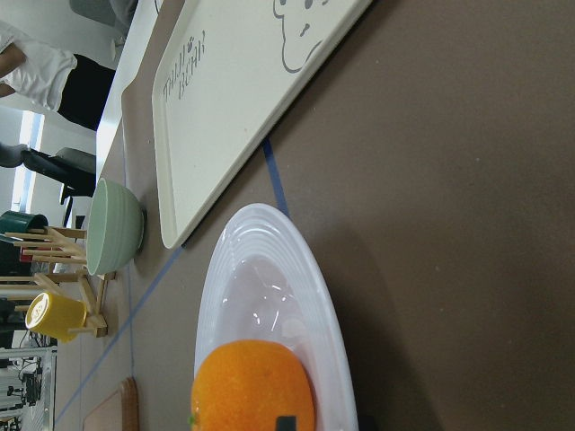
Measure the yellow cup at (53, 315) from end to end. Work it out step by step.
True size ≈ 9.3 cm
Endpoints: (30, 307), (82, 325)
Size in the image = sqrt((82 - 30)^2 + (325 - 307)^2) = 55 px
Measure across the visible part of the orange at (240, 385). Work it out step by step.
True size ≈ 5.8 cm
Endpoints: (193, 385), (309, 385)
Size in the image = 309 - 193 = 116 px
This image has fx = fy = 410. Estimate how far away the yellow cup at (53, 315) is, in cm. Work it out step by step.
Depth = focal length * true size / size in the image = 410 * 9.3 / 55 = 69.3 cm
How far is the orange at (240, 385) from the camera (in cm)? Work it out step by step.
Depth = focal length * true size / size in the image = 410 * 5.8 / 116 = 20.5 cm
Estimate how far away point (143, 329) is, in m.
0.54
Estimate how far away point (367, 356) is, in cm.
21.1
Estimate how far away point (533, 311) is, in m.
0.15
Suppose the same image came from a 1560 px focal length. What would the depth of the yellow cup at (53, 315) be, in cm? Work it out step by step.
Depth = focal length * true size / size in the image = 1560 * 9.3 / 55 = 263.8 cm
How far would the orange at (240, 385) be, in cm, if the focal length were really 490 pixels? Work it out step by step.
Depth = focal length * true size / size in the image = 490 * 5.8 / 116 = 24.5 cm
